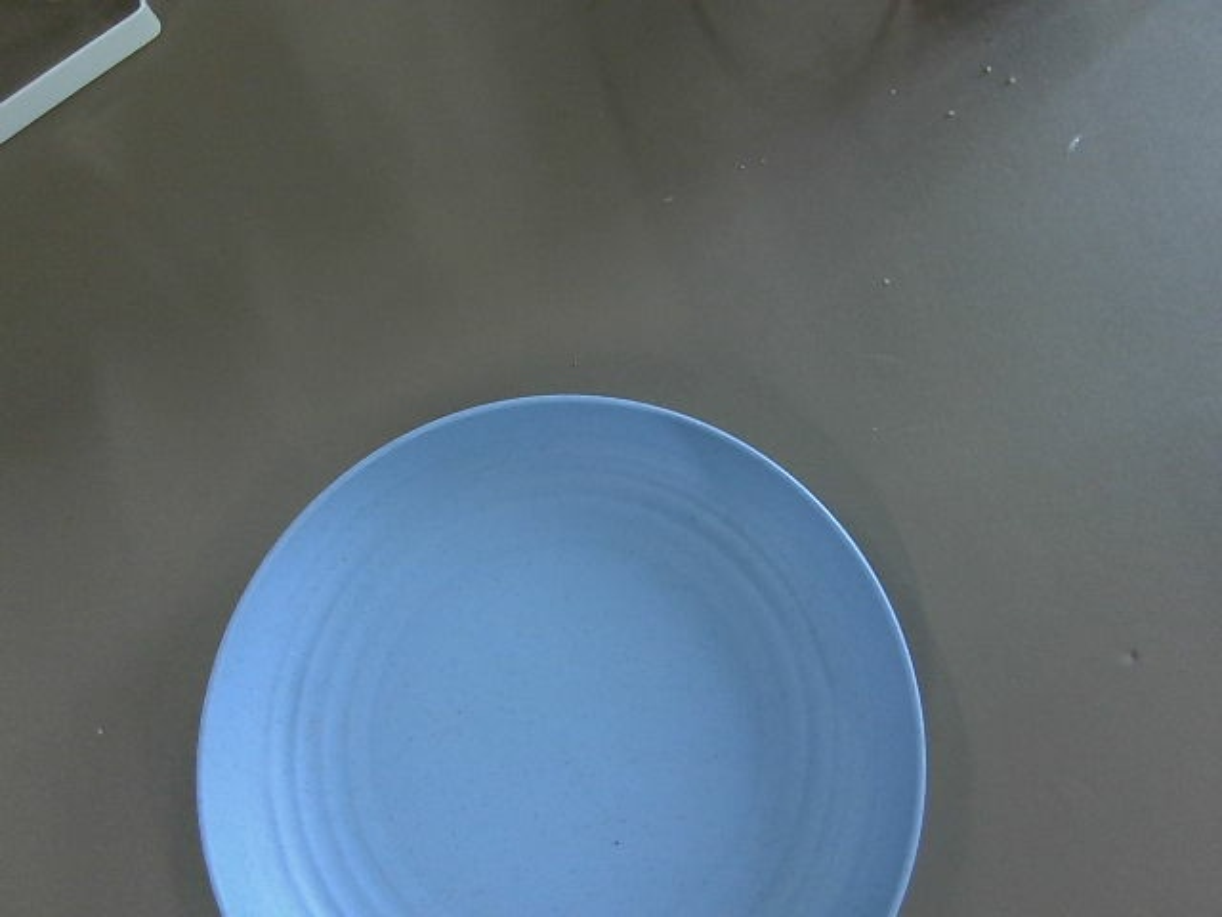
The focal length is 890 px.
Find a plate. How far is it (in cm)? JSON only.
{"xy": [564, 669], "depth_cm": 30.5}
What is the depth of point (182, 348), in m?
0.318
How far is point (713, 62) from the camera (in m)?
0.348
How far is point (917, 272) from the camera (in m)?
0.338
